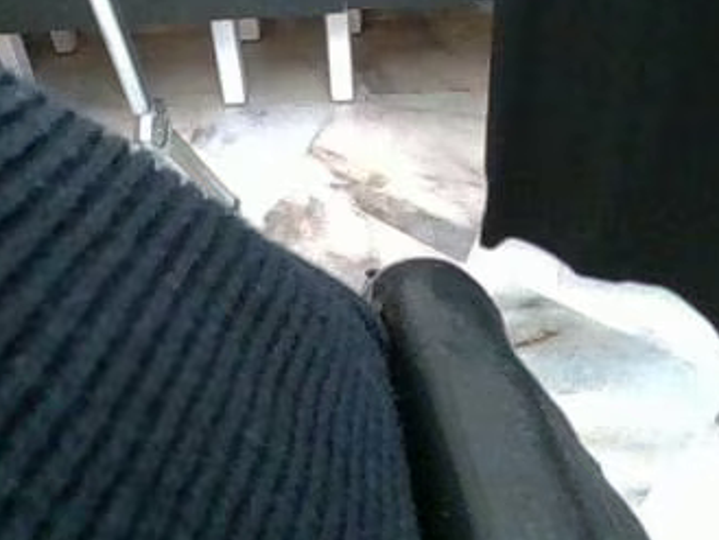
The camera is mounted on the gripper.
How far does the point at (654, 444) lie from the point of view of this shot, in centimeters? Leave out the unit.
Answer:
97.3
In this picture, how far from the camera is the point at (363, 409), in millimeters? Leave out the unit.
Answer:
68
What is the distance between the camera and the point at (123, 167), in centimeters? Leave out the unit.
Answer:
6.3
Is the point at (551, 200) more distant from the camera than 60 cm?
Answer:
Yes.
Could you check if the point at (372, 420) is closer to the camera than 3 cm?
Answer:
No.
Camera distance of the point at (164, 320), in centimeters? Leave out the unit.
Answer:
6.1
